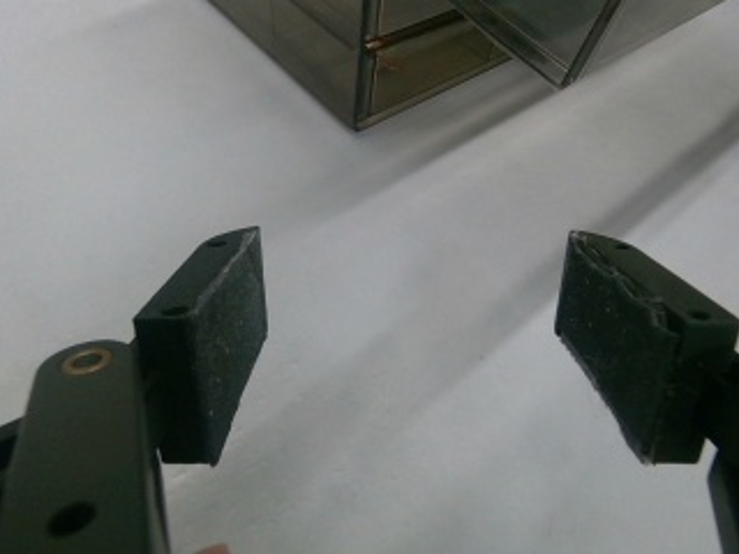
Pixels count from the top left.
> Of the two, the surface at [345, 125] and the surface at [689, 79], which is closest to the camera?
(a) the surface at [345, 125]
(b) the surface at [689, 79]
(a)
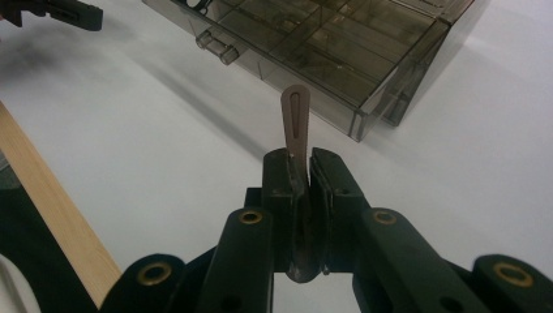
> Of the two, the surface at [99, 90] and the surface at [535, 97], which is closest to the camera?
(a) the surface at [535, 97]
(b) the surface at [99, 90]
(a)
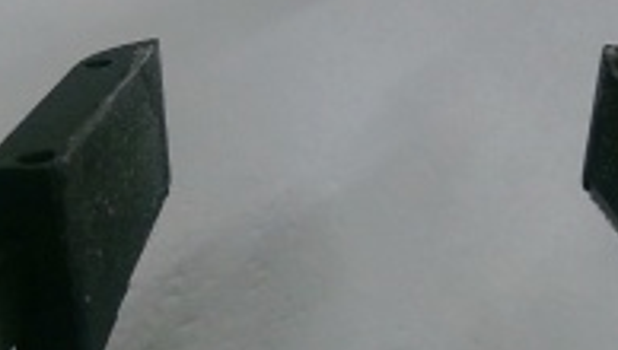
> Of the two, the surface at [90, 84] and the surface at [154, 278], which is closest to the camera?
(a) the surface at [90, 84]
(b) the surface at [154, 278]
(a)
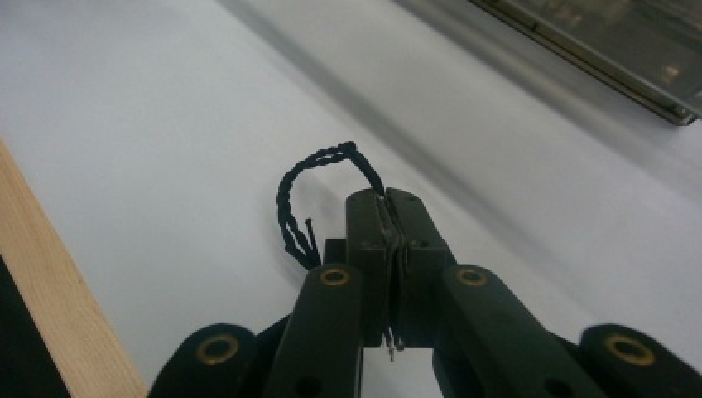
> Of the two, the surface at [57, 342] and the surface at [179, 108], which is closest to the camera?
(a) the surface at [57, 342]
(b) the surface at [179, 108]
(a)
